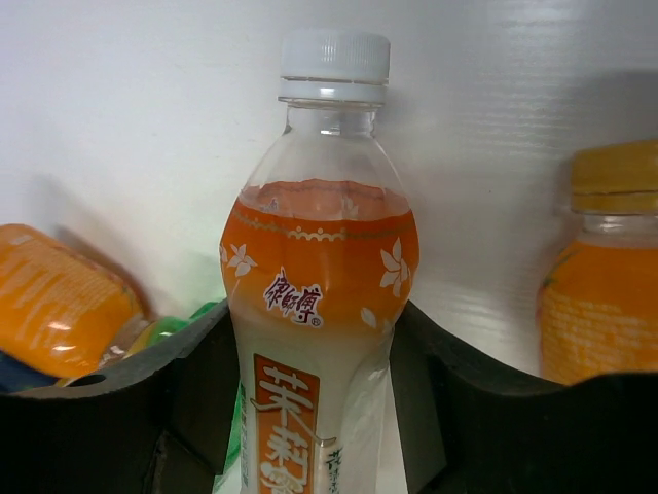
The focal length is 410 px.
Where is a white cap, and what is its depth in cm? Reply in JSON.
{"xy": [327, 64], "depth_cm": 10.3}
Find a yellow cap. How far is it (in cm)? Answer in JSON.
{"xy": [613, 177], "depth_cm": 10.8}
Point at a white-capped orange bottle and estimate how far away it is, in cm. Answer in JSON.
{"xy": [319, 246], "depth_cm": 10.3}
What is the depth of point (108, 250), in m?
0.25
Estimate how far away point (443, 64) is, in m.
0.15
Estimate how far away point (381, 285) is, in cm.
10.9
